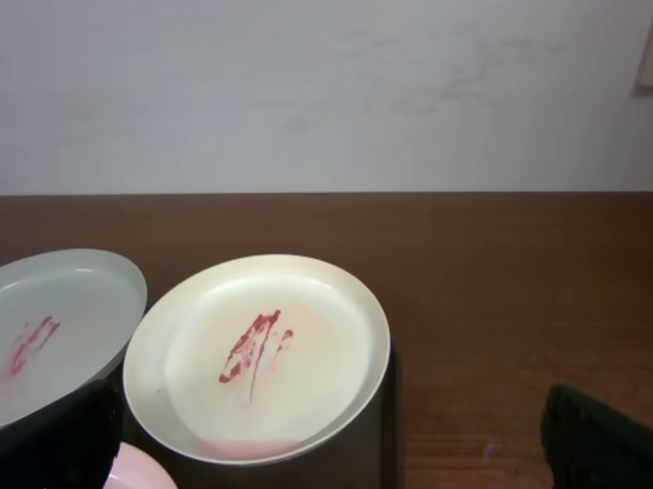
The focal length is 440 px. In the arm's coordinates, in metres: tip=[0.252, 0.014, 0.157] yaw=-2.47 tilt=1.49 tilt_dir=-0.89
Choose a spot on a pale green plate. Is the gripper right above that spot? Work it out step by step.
Pale green plate: at (15, 345)
Going straight down, the gripper lands: below the image
Offset right in the image ~ -0.259 m
Offset up in the image ~ 0.196 m
Image right, in the arm's axes = (cos(yaw), sin(yaw)) = (cos(-2.47), sin(-2.47)) = (-0.783, -0.622)
Image up, in the arm's axes = (-sin(yaw), cos(yaw)) = (0.622, -0.783)
Move = offset right * image right + offset up * image up = -0.259 * (-0.783, -0.622) + 0.196 * (0.622, -0.783) = (0.325, 0.008) m
New position = tip + move = (0.252, 0.014) + (0.325, 0.008) = (0.577, 0.022) m
Length of the move = sqrt(0.325**2 + 0.008**2) = 0.325 m
Lined up (within 0.02 m)? 0.325 >= 0.02, so no
